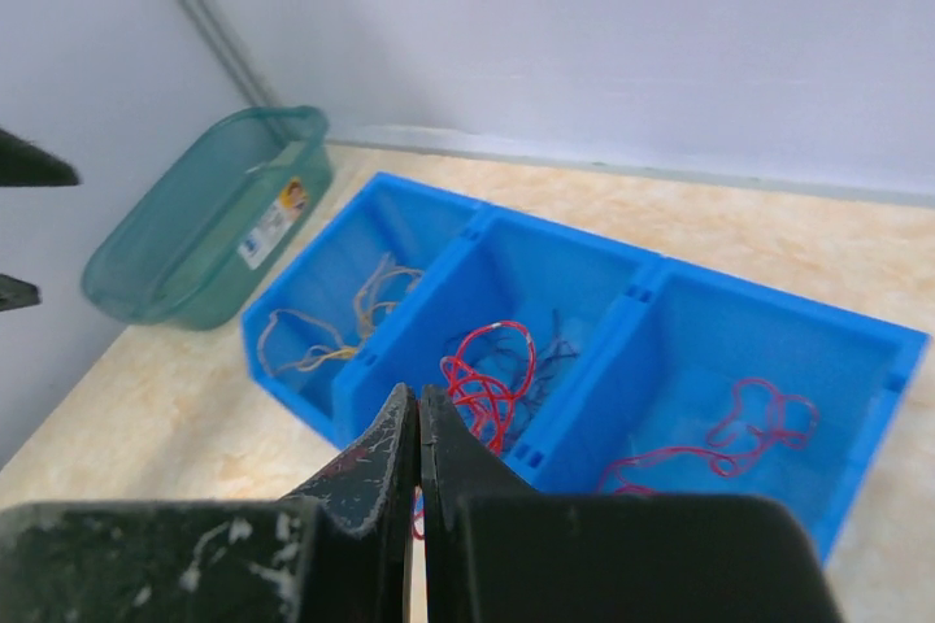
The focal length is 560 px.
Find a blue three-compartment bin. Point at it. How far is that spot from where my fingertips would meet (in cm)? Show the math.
Where the fingertips would meet: pixel (423, 393), depth ~ 14.9 cm
Blue three-compartment bin: pixel (677, 344), depth ~ 43.2 cm
Ahead = object depth - fingertip depth = 43.2 - 14.9 = 28.3 cm
Right of the fingertips ~ 18.8 cm
Down from the fingertips ~ 0.2 cm
Straight-line distance = sqrt(ahead**2 + right**2 + down**2) = sqrt(28.3**2 + 18.8**2 + 0.2**2) = 34.0 cm
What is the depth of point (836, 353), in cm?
33.8
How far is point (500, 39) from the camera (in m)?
0.60
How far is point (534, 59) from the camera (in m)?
0.60
